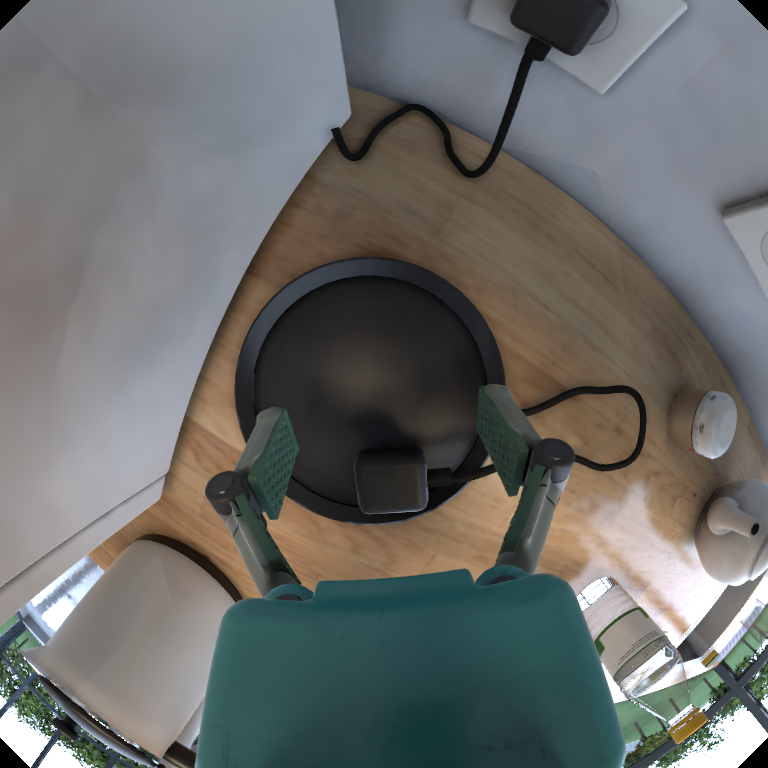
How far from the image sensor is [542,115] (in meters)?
0.135

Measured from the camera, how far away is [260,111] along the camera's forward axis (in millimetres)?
102

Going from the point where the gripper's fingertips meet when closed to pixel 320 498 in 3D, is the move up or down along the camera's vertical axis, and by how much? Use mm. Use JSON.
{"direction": "down", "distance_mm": 63}

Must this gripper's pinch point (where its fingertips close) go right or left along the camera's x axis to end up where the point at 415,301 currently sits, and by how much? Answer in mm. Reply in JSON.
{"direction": "right", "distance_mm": 19}

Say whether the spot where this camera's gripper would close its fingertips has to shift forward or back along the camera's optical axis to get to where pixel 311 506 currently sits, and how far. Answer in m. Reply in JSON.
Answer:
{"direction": "forward", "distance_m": 0.071}

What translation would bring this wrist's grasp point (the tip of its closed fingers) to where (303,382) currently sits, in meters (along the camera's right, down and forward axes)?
(-0.053, -0.019, 0.066)

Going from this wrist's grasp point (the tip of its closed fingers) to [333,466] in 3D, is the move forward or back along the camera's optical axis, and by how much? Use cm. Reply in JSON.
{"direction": "forward", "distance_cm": 7.3}

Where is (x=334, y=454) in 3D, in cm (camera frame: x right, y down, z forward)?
(-3.3, 4.8, 20.7)

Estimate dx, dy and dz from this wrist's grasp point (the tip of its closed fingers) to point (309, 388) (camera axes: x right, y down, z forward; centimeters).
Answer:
(-4.9, -1.5, 6.6)

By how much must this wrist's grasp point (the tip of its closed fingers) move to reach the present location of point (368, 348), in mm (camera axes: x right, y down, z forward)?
(-10, -40, 63)

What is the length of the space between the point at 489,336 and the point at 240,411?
0.562 feet

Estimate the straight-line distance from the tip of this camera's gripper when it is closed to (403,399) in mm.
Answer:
68

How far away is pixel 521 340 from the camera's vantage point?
0.213 metres

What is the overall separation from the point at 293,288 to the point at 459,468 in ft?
0.535

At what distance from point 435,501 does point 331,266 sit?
6.72 inches

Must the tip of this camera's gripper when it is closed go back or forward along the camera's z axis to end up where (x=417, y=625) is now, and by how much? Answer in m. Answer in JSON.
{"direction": "back", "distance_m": 0.094}

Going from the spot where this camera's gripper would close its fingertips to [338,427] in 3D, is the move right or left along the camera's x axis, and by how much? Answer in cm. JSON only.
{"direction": "left", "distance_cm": 3.0}

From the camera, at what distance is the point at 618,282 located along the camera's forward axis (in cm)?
20.6

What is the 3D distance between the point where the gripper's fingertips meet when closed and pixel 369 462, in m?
0.039

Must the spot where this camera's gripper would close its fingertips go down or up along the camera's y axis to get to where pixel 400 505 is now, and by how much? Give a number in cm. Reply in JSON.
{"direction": "down", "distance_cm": 5.0}
